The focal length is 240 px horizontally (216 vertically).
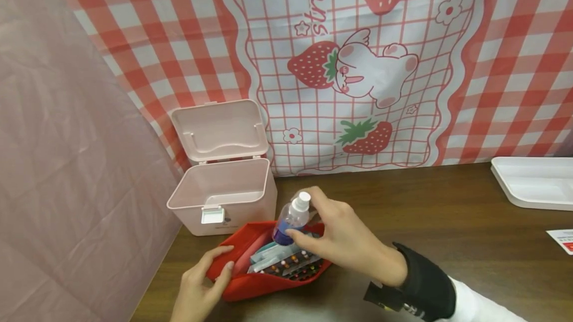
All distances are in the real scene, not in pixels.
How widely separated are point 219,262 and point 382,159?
489 millimetres

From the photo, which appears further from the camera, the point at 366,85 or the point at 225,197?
the point at 225,197

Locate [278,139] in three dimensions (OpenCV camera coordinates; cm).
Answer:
(-2.0, -6.2, 62.2)

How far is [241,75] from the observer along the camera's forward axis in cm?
52.5

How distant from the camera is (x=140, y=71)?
0.496m

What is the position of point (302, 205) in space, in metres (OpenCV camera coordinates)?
(0.019, 0.059, 0.292)

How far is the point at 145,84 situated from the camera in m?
0.512

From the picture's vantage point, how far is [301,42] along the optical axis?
1.462ft

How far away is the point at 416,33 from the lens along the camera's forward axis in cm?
40.7

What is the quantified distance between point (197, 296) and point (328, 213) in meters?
0.241

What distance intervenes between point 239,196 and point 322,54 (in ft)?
1.484

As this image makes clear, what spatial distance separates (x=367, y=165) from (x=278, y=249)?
37.3 centimetres

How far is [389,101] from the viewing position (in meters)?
0.502

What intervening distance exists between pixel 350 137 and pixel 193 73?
394 mm

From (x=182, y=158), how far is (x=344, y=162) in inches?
16.98

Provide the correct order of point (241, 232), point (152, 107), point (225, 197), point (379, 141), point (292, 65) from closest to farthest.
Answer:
point (241, 232)
point (292, 65)
point (152, 107)
point (379, 141)
point (225, 197)

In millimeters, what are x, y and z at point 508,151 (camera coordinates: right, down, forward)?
(548, -27, 590)

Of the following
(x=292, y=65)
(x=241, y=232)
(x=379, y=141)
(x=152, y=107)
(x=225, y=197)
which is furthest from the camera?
(x=225, y=197)

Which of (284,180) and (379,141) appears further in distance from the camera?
(284,180)

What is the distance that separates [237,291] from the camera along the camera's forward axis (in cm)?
39.6

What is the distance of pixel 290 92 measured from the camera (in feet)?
1.764

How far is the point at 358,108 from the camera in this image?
516mm

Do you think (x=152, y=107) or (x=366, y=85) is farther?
(x=152, y=107)
